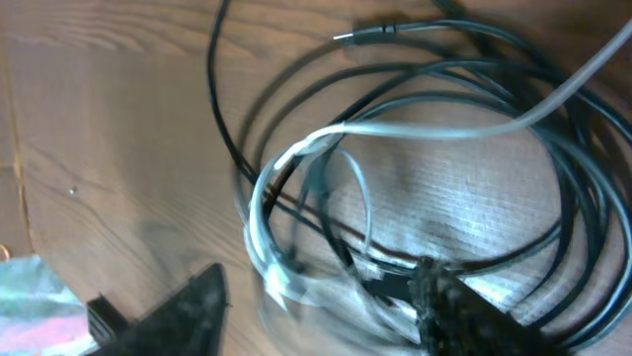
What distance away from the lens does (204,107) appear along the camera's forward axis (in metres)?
0.29

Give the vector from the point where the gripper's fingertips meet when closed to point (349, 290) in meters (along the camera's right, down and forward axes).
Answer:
(0.026, 0.046, 0.133)

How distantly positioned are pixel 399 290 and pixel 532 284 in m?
0.07

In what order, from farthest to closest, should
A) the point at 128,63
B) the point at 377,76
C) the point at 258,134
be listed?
the point at 128,63 → the point at 258,134 → the point at 377,76

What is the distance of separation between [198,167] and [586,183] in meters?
0.29

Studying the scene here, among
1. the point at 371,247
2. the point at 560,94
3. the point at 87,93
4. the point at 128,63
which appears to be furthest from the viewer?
the point at 87,93

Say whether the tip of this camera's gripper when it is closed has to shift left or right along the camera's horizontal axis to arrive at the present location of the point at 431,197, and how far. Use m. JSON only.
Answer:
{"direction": "right", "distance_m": 0.068}

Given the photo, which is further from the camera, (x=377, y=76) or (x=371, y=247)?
(x=371, y=247)

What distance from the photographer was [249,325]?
301 millimetres

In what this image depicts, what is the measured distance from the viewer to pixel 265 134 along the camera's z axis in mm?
251

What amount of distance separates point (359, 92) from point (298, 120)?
0.05 metres

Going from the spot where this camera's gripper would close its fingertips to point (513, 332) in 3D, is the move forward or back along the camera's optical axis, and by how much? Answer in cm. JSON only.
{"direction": "back", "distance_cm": 3.9}

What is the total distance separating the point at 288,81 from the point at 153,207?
24.3 centimetres

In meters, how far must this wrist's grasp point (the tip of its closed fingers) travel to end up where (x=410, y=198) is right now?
0.12

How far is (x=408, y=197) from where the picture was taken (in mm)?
192

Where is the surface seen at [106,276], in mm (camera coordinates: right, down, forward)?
(-320, 155, 493)

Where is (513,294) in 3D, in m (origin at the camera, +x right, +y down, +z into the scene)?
(0.105, 0.062, 0.166)

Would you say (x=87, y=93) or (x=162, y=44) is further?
(x=87, y=93)

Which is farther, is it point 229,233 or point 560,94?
point 229,233

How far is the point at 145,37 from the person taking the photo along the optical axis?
1.076ft

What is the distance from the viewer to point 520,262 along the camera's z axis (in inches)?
6.39

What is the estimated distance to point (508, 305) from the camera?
0.17 m

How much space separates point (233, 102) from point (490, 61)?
7.44 inches

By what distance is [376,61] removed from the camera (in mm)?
190

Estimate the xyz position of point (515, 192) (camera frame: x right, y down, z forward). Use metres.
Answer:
(0.101, 0.008, 0.159)

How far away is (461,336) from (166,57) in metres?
0.34

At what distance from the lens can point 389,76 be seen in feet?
0.61
